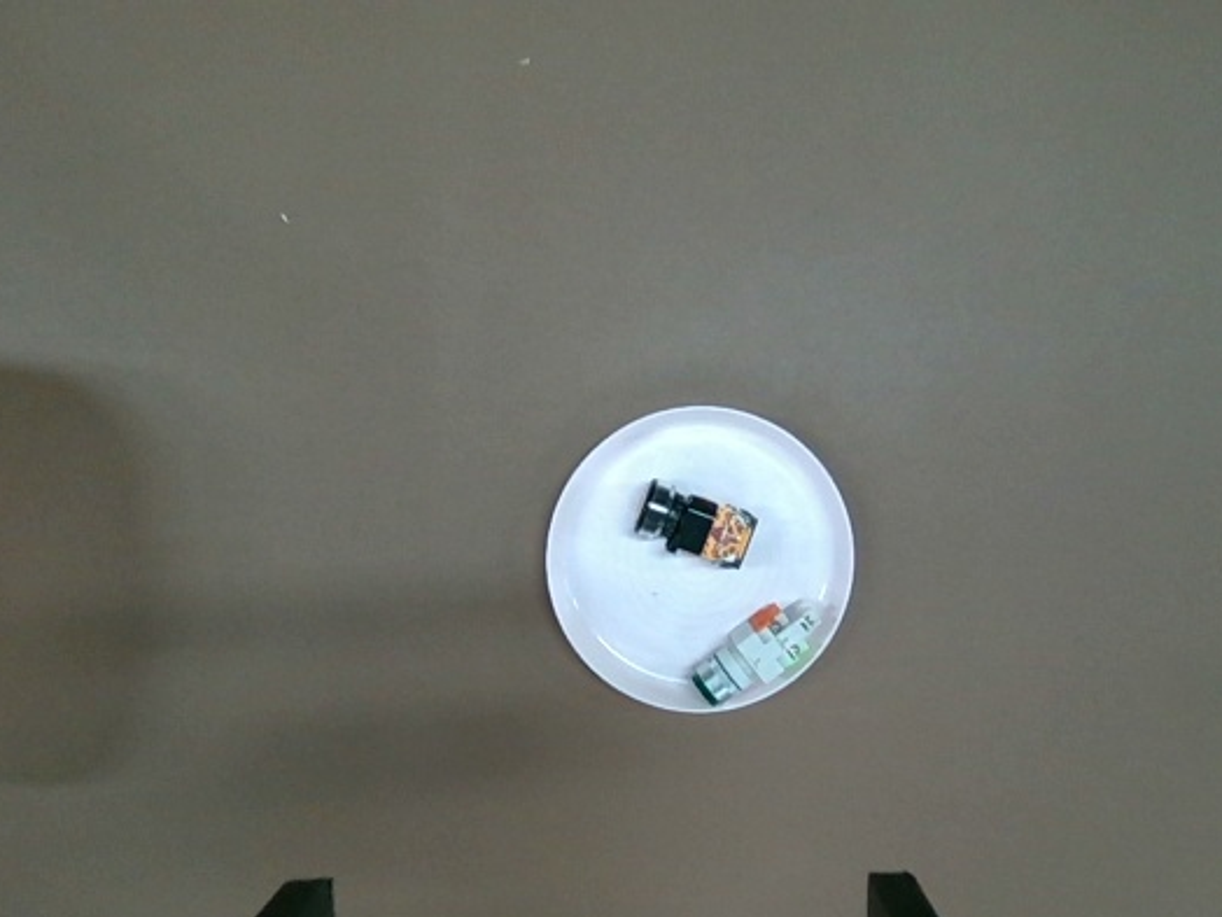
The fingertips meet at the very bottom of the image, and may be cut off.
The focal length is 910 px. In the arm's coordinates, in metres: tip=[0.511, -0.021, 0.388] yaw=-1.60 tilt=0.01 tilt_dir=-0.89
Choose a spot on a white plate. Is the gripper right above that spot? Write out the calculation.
White plate: at (642, 607)
Where the gripper would land: (632, 590)
Offset right in the image: about 0.006 m
Offset up in the image: about -0.011 m
Image right, in the arm's axes = (cos(yaw), sin(yaw)) = (cos(-1.60), sin(-1.60)) = (-0.029, -1.000)
Image up, in the arm's axes = (-sin(yaw), cos(yaw)) = (1.000, -0.029)
Move = offset right * image right + offset up * image up = 0.006 * (-0.029, -1.000) + (-0.011) * (1.000, -0.029) = (-0.011, -0.006) m
Goal = tip + move = (0.511, -0.021) + (-0.011, -0.006) = (0.500, -0.027) m
Distance to move = sqrt((-0.011)^2 + (-0.006)^2) = 0.013 m
Lined up (within 0.02 m)? 0.013 < 0.02, so yes
